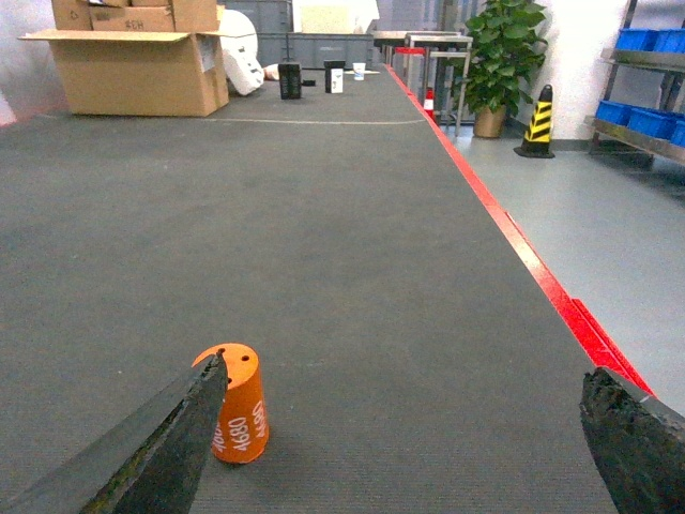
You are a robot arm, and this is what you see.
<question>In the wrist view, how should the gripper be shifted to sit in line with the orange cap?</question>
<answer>left 8.7 centimetres; down 18.1 centimetres</answer>
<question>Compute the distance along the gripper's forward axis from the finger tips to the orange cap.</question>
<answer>12.1 centimetres</answer>
